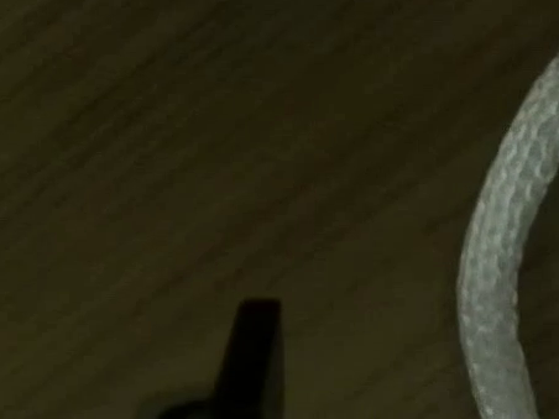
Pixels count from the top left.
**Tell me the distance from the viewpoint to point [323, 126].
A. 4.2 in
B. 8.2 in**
B

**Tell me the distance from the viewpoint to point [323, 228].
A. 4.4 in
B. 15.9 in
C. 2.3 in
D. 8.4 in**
D

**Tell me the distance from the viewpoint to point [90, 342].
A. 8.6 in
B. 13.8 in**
A

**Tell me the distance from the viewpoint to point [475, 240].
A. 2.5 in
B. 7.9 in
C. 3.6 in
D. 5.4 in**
B

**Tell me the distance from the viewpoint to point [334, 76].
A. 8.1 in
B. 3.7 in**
A

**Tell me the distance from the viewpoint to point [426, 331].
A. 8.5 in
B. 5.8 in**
A

